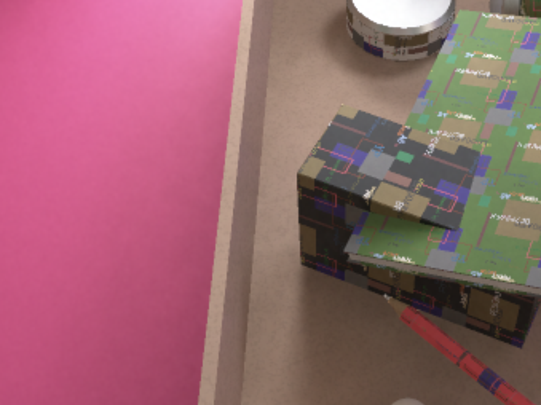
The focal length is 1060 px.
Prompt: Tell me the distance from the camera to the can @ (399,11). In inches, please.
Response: 31.3

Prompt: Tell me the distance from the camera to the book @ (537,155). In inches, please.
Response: 24.2

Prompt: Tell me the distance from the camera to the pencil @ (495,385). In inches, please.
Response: 22.3

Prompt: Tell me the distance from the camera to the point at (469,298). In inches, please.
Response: 25.0

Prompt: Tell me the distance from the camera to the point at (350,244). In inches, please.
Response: 23.8

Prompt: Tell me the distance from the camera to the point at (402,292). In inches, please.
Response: 26.1

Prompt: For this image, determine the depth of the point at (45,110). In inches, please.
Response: 31.4

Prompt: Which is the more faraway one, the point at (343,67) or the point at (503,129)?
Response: point at (343,67)

